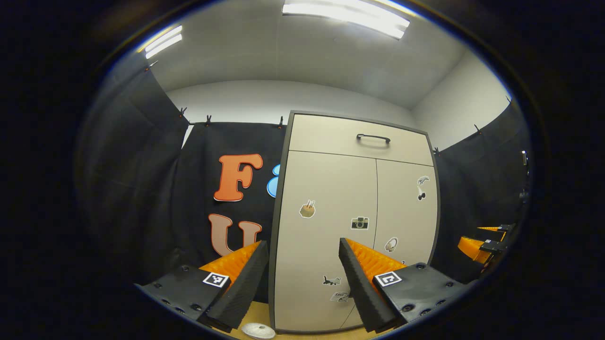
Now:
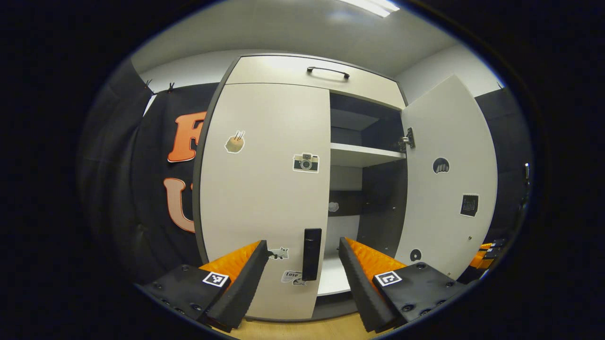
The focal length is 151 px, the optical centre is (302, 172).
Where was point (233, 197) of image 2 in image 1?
[306, 249]
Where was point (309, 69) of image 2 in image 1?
[358, 136]
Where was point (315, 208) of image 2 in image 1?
hidden
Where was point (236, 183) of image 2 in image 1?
[309, 239]
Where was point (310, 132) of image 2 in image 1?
[363, 200]
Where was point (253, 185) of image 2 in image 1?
[322, 241]
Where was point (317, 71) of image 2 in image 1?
[364, 138]
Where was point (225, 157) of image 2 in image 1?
[299, 221]
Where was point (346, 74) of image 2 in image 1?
[387, 139]
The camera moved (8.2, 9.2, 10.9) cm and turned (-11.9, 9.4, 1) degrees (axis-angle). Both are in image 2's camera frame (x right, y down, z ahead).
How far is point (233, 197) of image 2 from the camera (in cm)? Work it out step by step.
Same point in image 1: (306, 249)
Lens distortion: too large to triangulate
Estimated depth: about 25.4 cm
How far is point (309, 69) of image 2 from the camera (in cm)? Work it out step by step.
Same point in image 1: (358, 136)
Lens distortion: too large to triangulate
Estimated depth: about 30.7 cm
